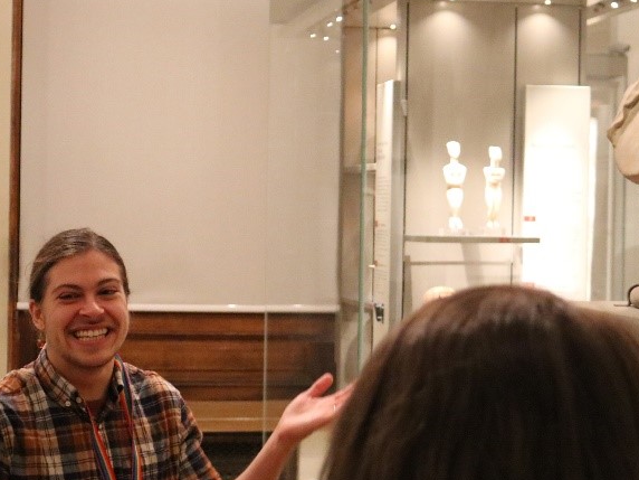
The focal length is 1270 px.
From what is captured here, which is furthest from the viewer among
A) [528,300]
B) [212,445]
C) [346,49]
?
[212,445]

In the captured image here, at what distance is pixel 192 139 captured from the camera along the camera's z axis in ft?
25.0

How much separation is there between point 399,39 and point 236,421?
133 inches

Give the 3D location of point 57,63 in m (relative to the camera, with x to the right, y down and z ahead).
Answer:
(-1.55, -1.04, 7.44)

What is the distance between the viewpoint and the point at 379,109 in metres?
4.43

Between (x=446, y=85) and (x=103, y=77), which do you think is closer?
(x=446, y=85)

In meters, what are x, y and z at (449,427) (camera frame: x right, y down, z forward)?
(0.11, 0.16, 1.10)

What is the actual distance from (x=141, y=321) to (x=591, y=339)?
6419 millimetres

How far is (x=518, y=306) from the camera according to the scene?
1.14m

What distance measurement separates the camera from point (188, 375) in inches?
293

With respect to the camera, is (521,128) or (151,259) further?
(151,259)

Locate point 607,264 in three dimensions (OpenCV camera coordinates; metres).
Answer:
(1.08, 0.09, 4.89)

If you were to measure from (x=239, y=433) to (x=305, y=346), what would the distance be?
245cm

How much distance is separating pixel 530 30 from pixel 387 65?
60cm

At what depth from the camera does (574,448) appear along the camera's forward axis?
111cm

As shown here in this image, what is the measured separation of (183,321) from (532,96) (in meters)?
3.34

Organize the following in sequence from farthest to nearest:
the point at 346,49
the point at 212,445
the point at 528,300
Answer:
the point at 212,445 → the point at 346,49 → the point at 528,300

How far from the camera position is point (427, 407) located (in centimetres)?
111

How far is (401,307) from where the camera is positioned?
172 inches

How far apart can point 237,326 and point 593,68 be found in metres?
3.32

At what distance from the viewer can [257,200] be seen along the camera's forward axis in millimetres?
7693

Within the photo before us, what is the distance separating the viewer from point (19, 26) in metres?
6.33
